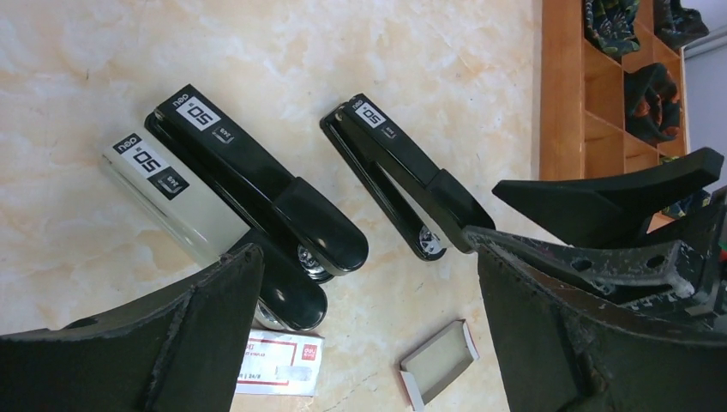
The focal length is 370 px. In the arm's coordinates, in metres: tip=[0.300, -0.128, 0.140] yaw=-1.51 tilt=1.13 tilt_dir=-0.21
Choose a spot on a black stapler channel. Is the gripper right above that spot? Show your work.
Black stapler channel: pixel (428, 203)
Spot straight below the gripper: (304, 261)
Error right in the image: about 0.094 m
Error up in the image: about 0.043 m
Image right, in the arm's axes = (cos(yaw), sin(yaw)) = (cos(-1.51), sin(-1.51)) = (0.061, -0.998)
Image up, in the arm's axes = (-sin(yaw), cos(yaw)) = (0.998, 0.061)
Move = error right * image right + error up * image up = 0.094 * (0.061, -0.998) + 0.043 * (0.998, 0.061) = (0.049, -0.091) m
Target = tip + move = (0.300, -0.128) + (0.049, -0.091) = (0.349, -0.219) m
Distance to move = sqrt(0.049^2 + (-0.091)^2) = 0.103 m
Lined up (within 0.02 m)? 0.103 >= 0.02, so no
